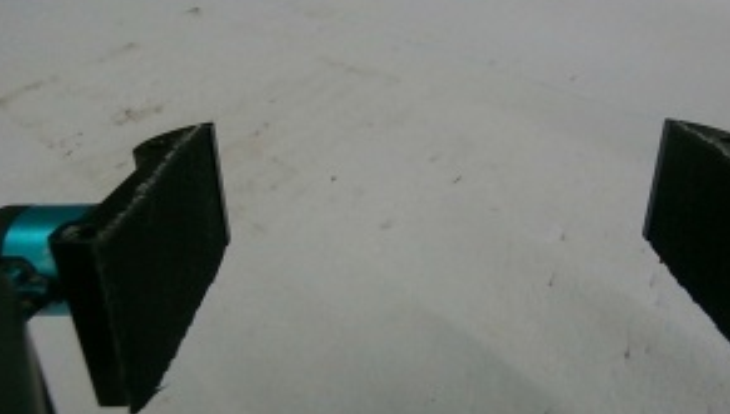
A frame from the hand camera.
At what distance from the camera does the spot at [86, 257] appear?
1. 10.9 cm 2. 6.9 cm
2
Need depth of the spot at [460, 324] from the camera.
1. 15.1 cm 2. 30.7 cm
1
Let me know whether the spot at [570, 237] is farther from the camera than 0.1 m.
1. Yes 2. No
1
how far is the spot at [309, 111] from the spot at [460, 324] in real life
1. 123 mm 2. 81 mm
1
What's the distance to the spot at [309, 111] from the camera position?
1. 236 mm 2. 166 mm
1
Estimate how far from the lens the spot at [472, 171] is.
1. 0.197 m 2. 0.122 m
1
